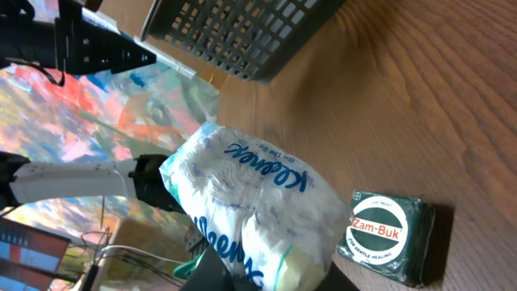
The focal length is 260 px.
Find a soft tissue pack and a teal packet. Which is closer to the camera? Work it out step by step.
Soft tissue pack: pixel (266, 210), depth ≈ 7.0 cm
Teal packet: pixel (384, 241), depth ≈ 20.3 cm
Depths: 7.0 < 20.3
Answer: soft tissue pack
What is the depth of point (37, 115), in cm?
105.3
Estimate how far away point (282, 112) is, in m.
0.49
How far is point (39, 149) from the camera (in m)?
1.16
